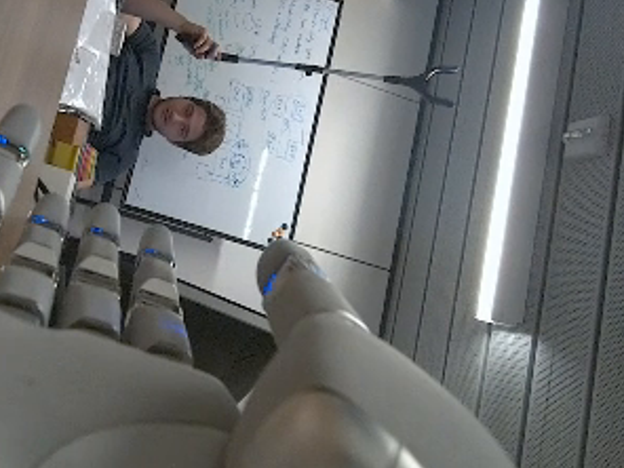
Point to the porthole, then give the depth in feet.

I can't tell, because I don't see any porthole.

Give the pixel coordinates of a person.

[190, 117]

